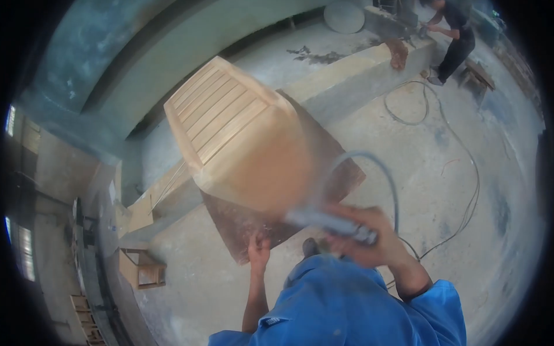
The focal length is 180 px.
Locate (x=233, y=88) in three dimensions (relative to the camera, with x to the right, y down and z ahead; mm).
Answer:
(-128, -251, 478)

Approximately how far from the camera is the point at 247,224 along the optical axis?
0.825 m

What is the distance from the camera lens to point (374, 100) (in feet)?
4.944

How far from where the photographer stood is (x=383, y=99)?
4.888ft

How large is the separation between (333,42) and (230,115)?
96.12 inches

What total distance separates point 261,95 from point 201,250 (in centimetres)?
164.6

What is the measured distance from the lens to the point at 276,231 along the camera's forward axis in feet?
2.413

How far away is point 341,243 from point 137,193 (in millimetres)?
2633

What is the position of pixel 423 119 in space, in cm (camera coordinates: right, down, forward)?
(147.5, -54.5, 128.8)

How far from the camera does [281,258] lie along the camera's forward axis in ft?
4.500

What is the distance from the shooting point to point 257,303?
401 mm

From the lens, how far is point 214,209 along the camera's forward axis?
0.885 metres

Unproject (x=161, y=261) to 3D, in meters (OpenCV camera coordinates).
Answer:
(-1.469, 1.124, 1.712)

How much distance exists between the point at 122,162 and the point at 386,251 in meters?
3.175

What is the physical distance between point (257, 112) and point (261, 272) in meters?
0.441

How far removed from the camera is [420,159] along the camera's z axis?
1.172 metres

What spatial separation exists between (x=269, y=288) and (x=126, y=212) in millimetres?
1769

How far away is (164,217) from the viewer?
62.01 inches
